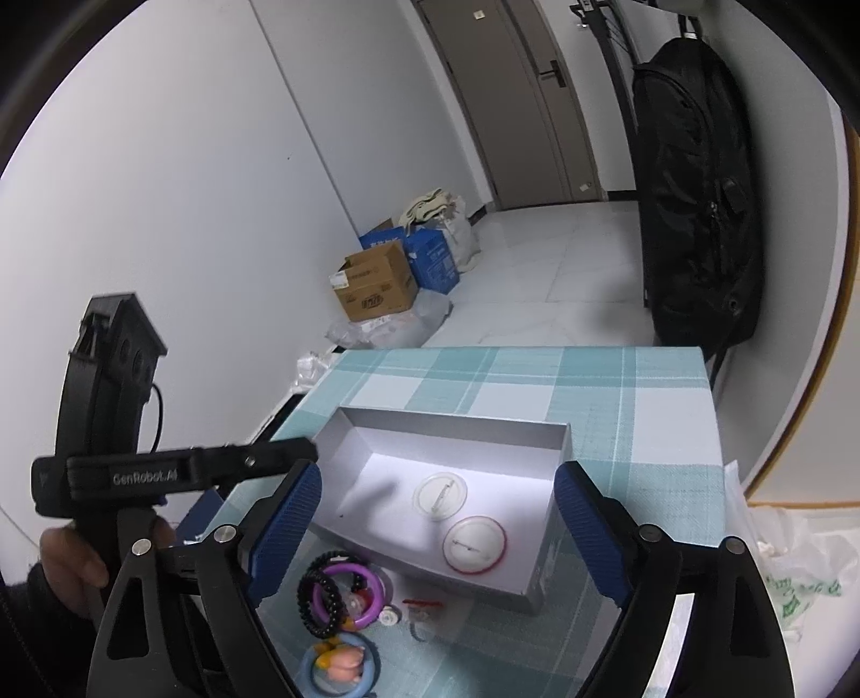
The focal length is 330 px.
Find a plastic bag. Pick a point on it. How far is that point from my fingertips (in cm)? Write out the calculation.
Where the fingertips would meet: pixel (441, 464), depth ≈ 12.9 cm
Plastic bag: pixel (410, 328), depth ≈ 115.1 cm
Ahead = object depth - fingertip depth = 115.1 - 12.9 = 102.2 cm
Right of the fingertips ≈ -10.1 cm
Down from the fingertips ≈ -19.4 cm
Total distance = sqrt(ahead^2 + right^2 + down^2) = sqrt(102.2^2 + (-10.1)^2 + (-19.4)^2) = 104.5 cm
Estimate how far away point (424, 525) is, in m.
0.219
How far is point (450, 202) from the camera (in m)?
1.440
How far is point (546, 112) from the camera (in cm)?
163.4
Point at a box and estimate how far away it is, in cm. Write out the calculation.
Pixel: (374, 284)
Opposite edges: (337, 296), (410, 271)
Size in the image = sqrt((410 - 337)^2 + (296 - 271)^2) = 77 px
True size ≈ 29.0 cm
Distance from the camera = focal length * true size / size in the image = 330 * 29.0 / 77 = 124.3 cm
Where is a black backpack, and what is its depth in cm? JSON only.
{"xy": [700, 216], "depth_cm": 25.1}
